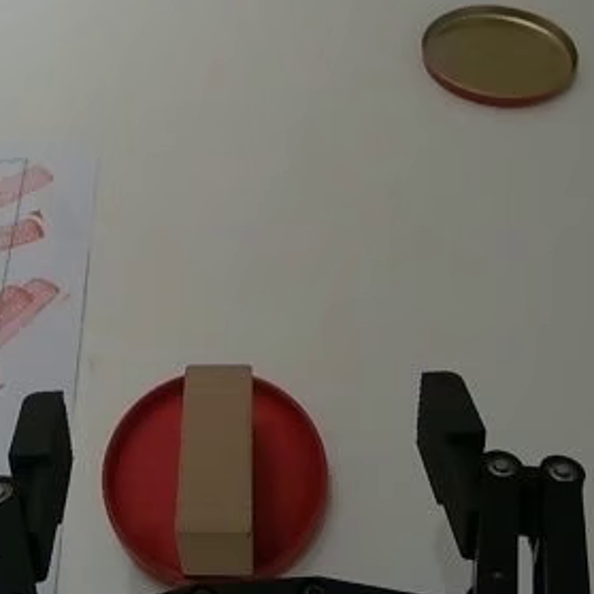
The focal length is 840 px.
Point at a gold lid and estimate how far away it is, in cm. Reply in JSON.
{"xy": [495, 54], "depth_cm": 36.0}
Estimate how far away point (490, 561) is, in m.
0.14
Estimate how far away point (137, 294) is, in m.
0.29
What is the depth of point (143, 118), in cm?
34.8
